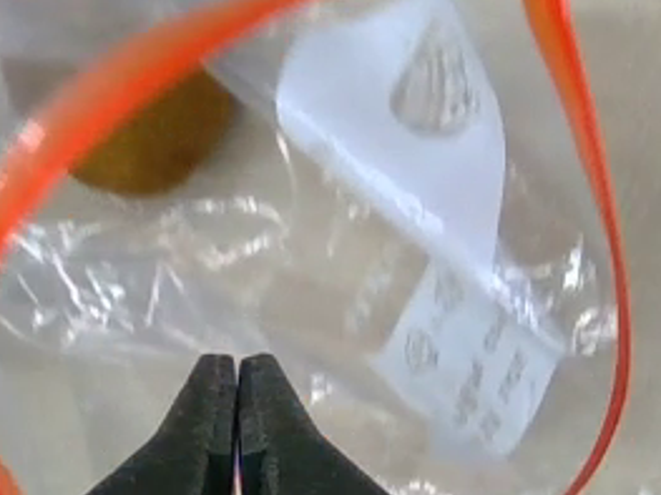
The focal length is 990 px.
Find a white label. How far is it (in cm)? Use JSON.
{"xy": [461, 360], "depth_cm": 25.9}
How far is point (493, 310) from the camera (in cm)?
25.2
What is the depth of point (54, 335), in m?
0.331
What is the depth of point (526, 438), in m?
0.251
